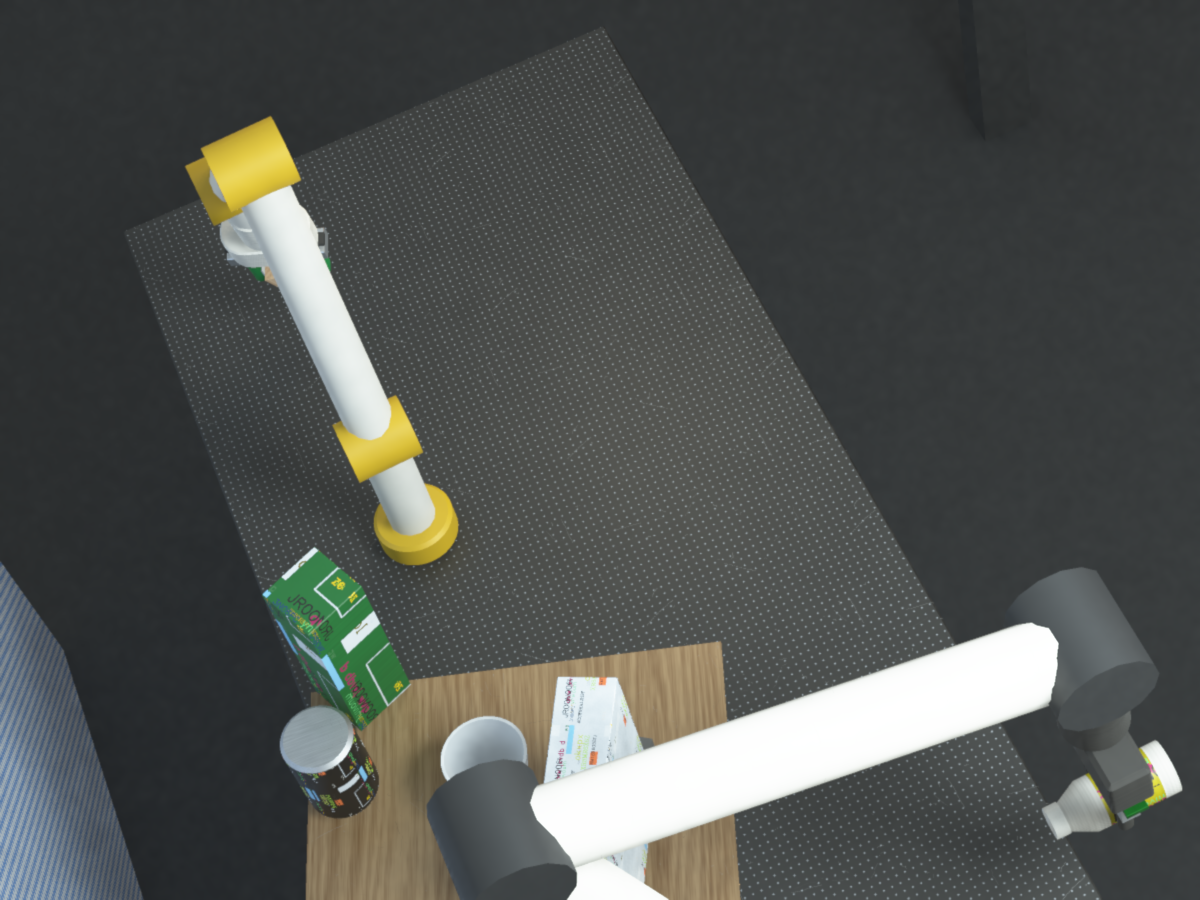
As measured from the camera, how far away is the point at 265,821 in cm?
351.4

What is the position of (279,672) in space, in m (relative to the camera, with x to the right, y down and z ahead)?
(-0.442, 0.307, 3.640)

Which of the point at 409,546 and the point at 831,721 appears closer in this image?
the point at 831,721

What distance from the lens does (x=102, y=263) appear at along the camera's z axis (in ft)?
13.495

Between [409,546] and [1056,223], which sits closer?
[409,546]

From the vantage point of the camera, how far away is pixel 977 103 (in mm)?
3877

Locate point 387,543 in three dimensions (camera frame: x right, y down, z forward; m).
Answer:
(-0.224, 0.098, 2.777)

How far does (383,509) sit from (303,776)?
0.350 metres

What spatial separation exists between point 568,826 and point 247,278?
4.178ft

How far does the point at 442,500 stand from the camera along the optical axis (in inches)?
109.95

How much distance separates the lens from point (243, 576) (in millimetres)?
3739

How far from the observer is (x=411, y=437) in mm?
2643

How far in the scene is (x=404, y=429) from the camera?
264.0 centimetres

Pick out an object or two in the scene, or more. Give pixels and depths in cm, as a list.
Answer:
- can [329,762]: 255.4 cm

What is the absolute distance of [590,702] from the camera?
241.8 cm

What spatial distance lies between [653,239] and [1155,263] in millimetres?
1062

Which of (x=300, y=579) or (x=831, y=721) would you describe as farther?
(x=300, y=579)

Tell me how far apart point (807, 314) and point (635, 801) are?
6.351 feet
